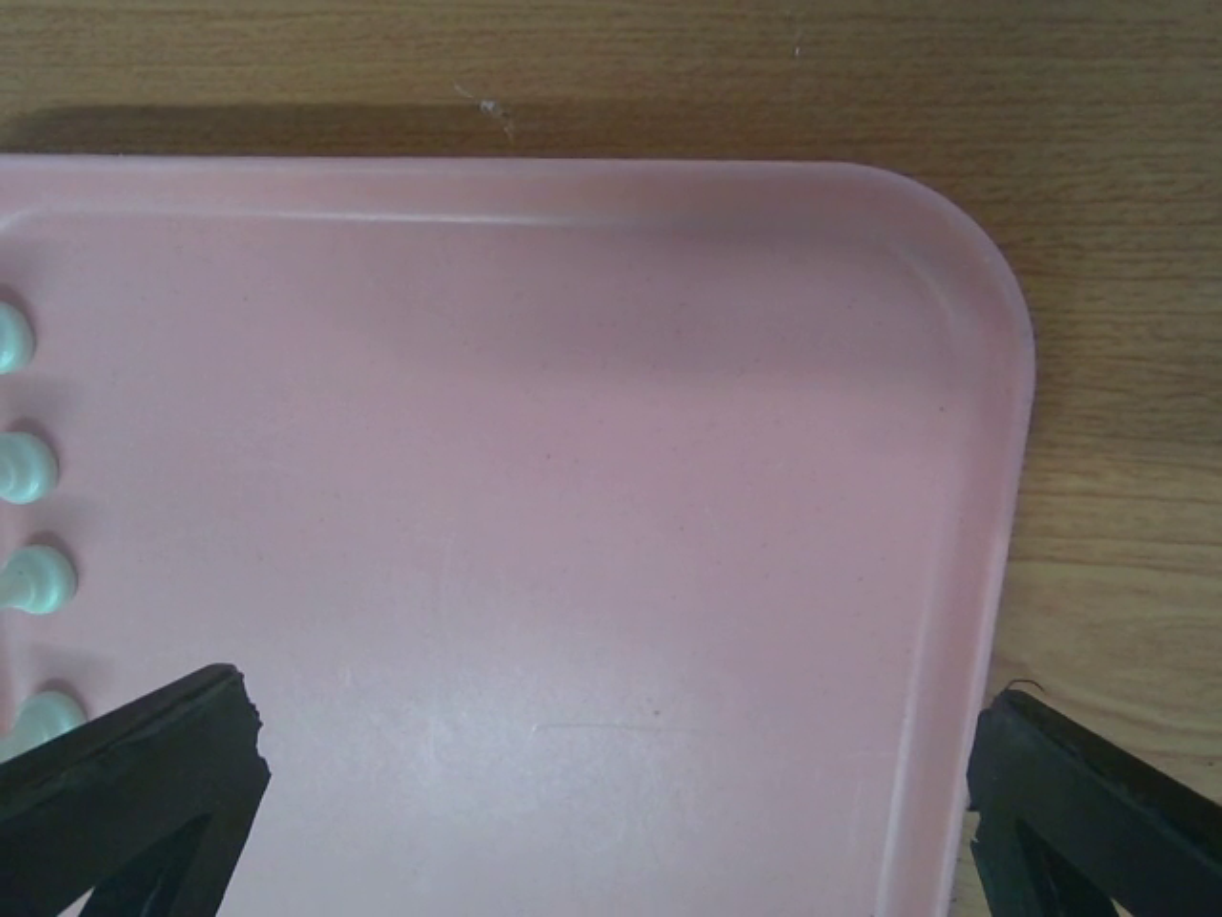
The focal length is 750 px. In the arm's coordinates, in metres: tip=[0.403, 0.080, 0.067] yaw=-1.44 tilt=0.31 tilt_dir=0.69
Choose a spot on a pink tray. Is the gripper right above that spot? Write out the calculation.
Pink tray: pixel (575, 488)
Where the gripper would land: (667, 579)
Gap right in the picture ≈ -0.018 m
Gap up in the picture ≈ 0.017 m
Picture right, in the arm's axes = (cos(yaw), sin(yaw)) = (cos(-1.44), sin(-1.44)) = (0.130, -0.991)
Picture up, in the arm's axes = (-sin(yaw), cos(yaw)) = (0.991, 0.130)
Move = gap right × picture right + gap up × picture up = -0.018 × (0.130, -0.991) + 0.017 × (0.991, 0.130) = (0.015, 0.020) m
Goal = tip + move = (0.403, 0.080) + (0.015, 0.020) = (0.418, 0.100) m
Distance to move = √(0.015² + 0.020²) = 0.025 m
Lined up (within 0.02 m)? 0.025 ≥ 0.02, so no
